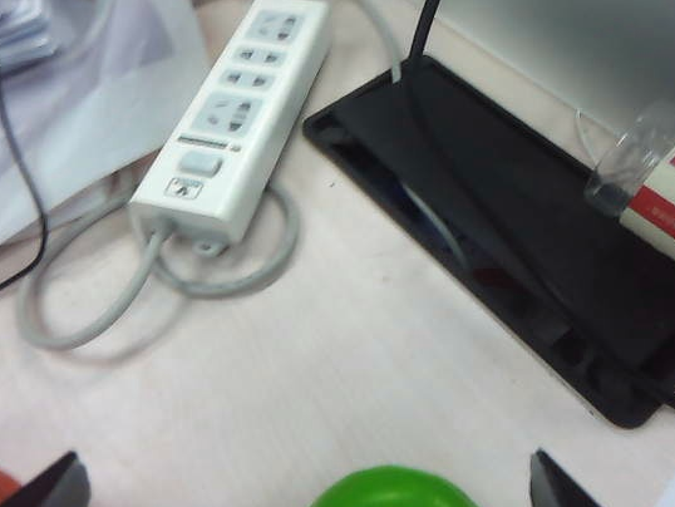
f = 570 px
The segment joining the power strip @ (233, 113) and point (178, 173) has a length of 5.3cm.
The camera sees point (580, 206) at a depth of 32.0cm.
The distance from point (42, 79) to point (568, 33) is 33.7cm.
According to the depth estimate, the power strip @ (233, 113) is 33.9cm from the camera.
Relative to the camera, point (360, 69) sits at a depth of 40.9cm.
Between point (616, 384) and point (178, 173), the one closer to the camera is point (616, 384).
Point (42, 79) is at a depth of 37.6cm.
